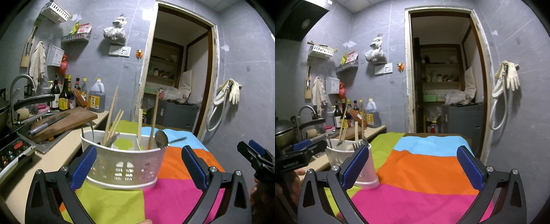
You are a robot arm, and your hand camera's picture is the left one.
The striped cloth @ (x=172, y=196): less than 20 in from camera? Yes.
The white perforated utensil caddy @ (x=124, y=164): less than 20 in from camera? Yes.
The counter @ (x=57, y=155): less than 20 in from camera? Yes.
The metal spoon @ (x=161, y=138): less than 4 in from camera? No.
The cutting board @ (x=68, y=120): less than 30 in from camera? Yes.
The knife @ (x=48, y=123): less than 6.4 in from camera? No.
